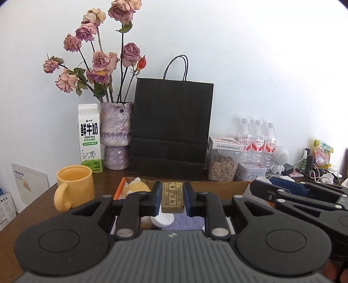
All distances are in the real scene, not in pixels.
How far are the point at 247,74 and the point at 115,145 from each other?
1.897 feet

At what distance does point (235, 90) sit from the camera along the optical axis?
58.7cm

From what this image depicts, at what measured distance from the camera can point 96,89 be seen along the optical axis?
485 mm

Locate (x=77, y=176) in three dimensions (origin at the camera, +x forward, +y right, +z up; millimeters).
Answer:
(376, -256, -83)

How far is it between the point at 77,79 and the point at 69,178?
0.308 meters

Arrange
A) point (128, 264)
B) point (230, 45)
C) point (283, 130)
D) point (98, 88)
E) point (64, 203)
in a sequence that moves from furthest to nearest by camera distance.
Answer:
point (283, 130) > point (230, 45) > point (98, 88) > point (64, 203) > point (128, 264)

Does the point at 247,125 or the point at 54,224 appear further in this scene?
the point at 247,125

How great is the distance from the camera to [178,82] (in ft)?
1.635

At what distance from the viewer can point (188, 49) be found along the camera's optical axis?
0.553 metres

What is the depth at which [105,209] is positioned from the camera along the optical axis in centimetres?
7.7

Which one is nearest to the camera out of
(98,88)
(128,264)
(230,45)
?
(128,264)

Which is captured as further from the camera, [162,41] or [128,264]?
[162,41]

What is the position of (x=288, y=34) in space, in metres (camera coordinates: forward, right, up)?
(0.498, 0.563, 0.543)

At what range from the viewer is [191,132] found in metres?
0.520

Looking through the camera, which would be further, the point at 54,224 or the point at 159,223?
the point at 159,223

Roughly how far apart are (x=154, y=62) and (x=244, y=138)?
1.491 ft

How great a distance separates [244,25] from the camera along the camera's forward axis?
51.0 centimetres

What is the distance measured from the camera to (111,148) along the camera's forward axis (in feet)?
1.796

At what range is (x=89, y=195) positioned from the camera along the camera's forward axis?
346mm

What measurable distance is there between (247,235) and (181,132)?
1.565 ft

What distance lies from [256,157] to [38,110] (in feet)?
3.516

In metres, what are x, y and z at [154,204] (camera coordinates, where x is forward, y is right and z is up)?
(0.094, -0.011, -0.036)

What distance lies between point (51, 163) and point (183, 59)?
83.2 centimetres
